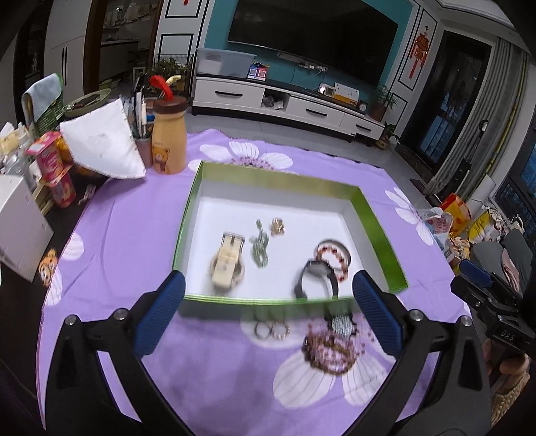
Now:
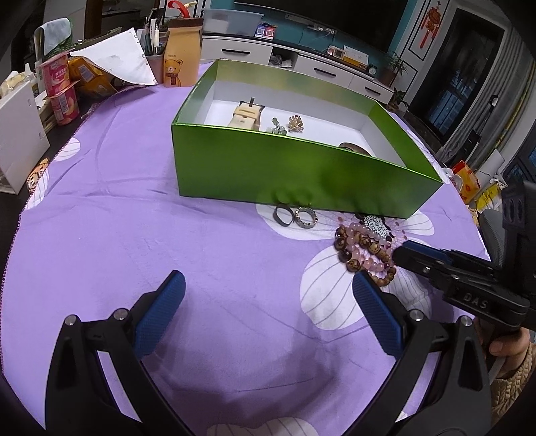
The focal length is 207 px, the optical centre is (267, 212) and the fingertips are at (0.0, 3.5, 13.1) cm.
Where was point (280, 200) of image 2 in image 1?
[259, 319]
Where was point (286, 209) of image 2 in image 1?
[264, 325]
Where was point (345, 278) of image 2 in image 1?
[309, 374]
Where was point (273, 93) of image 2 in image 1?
[257, 191]
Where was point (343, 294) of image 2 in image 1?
[307, 384]
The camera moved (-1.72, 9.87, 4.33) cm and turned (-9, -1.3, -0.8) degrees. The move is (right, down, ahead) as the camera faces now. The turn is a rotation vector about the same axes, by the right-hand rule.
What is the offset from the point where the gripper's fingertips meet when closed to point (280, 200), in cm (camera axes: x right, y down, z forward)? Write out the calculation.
Same point in image 1: (259, 319)
Lens distortion: too large to triangulate
Depth by eye: about 18.5 cm
Right of the camera = (x - centre x) * depth / focal length = (280 - 267) * 18.5 / 207 = 1.2 cm
Down from the camera = (y - centre y) * depth / focal length = (200 - 212) * 18.5 / 207 = -1.1 cm
Offset = (right, down, depth) - fingertips = (1.2, -1.1, 18.5) - (0.0, 3.5, 13.1) = (1.2, -4.6, 5.4) cm
Between the fingers? no
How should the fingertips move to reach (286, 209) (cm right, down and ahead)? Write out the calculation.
Same point in image 1: (264, 325)
Lens distortion: too large to triangulate
Depth by eye: about 18.9 cm
Right of the camera = (x - centre x) * depth / focal length = (286 - 267) * 18.9 / 207 = 1.7 cm
Down from the camera = (y - centre y) * depth / focal length = (209 - 212) * 18.9 / 207 = -0.3 cm
Offset = (right, down, depth) - fingertips = (1.7, -0.3, 18.9) - (0.0, 3.5, 13.1) = (1.7, -3.8, 5.8) cm
Between the fingers? no
